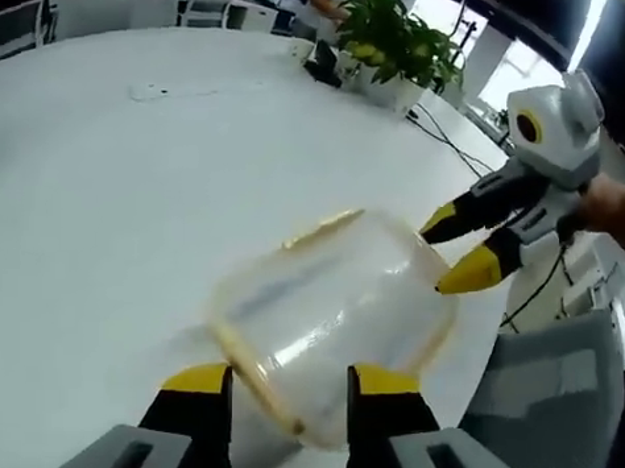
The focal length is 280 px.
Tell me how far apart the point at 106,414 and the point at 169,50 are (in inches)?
28.20

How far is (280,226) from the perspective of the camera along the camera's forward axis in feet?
0.898

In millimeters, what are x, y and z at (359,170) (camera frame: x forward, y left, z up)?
(407, -71, 94)

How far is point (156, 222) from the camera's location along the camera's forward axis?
0.716ft

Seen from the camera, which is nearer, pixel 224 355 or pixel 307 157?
pixel 224 355

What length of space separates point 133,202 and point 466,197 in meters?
0.299

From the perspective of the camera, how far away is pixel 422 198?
17.30 inches

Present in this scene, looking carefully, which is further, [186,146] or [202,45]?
[202,45]

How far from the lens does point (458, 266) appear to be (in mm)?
172

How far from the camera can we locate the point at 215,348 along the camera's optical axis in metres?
0.173

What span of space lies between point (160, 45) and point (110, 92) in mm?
335

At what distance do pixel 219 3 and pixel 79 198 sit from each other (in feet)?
11.003

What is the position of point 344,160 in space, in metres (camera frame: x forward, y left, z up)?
(0.413, -0.050, 0.112)

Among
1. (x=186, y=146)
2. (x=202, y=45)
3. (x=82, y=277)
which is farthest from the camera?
(x=202, y=45)

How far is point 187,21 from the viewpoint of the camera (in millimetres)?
2209

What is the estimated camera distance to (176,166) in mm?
270

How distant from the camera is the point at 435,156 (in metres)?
0.625

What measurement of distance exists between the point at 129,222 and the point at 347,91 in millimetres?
666

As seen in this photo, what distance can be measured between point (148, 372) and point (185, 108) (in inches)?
13.92

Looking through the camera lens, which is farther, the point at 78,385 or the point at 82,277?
the point at 82,277

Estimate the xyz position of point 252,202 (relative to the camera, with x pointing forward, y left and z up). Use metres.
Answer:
(0.279, 0.061, 0.032)

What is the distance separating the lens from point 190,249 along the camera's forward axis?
21.6 cm

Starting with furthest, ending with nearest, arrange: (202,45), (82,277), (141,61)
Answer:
1. (202,45)
2. (141,61)
3. (82,277)
